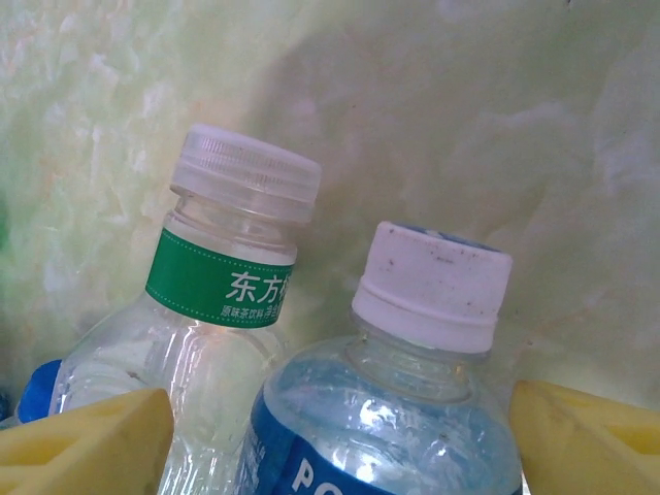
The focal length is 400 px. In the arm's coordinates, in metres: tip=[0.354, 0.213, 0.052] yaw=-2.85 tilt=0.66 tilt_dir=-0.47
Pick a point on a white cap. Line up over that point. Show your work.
White cap: pixel (431, 288)
Spot straight below the gripper: (340, 405)
Offset right in the picture ≈ 0.024 m
Offset up in the picture ≈ 0.028 m
Picture right, in the arm's axes = (cos(yaw), sin(yaw)) = (cos(-2.85), sin(-2.85)) = (-0.958, -0.287)
Picture up, in the arm's axes = (-sin(yaw), cos(yaw)) = (0.287, -0.958)
Move = offset right × picture right + offset up × picture up = 0.024 × (-0.958, -0.287) + 0.028 × (0.287, -0.958) = (-0.015, -0.034) m
Goal = tip + move = (0.354, 0.213) + (-0.015, -0.034) = (0.339, 0.179) m
Distance to move = √((-0.015)² + (-0.034)²) = 0.037 m
Lined up to begin with (within 0.02 m)? 0.037 ≥ 0.02, so no
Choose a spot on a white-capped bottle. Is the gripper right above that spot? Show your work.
White-capped bottle: pixel (200, 337)
Spot straight below the gripper: (340, 405)
Offset right in the picture ≈ -0.039 m
Offset up in the picture ≈ 0.013 m
Picture right, in the arm's axes = (cos(yaw), sin(yaw)) = (cos(-2.85), sin(-2.85)) = (-0.958, -0.287)
Picture up, in the arm's axes = (-sin(yaw), cos(yaw)) = (0.287, -0.958)
Move = offset right × picture right + offset up × picture up = -0.039 × (-0.958, -0.287) + 0.013 × (0.287, -0.958) = (0.041, -0.001) m
Goal = tip + move = (0.354, 0.213) + (0.041, -0.001) = (0.395, 0.212) m
Distance to move = √(0.041² + (-0.001)²) = 0.041 m
Lined up (within 0.02 m)? 0.041 ≥ 0.02, so no
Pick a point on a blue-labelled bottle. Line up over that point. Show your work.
Blue-labelled bottle: pixel (382, 411)
Spot straight below the gripper: (340, 405)
Offset right in the picture ≈ 0.018 m
Offset up in the picture ≈ 0.006 m
Picture right, in the arm's axes = (cos(yaw), sin(yaw)) = (cos(-2.85), sin(-2.85)) = (-0.958, -0.287)
Picture up, in the arm's axes = (-sin(yaw), cos(yaw)) = (0.287, -0.958)
Move = offset right × picture right + offset up × picture up = 0.018 × (-0.958, -0.287) + 0.006 × (0.287, -0.958) = (-0.016, -0.011) m
Goal = tip + move = (0.354, 0.213) + (-0.016, -0.011) = (0.338, 0.202) m
Distance to move = √((-0.016)² + (-0.011)²) = 0.019 m
Lined up to begin with (within 0.02 m)? 0.019 < 0.02, so yes
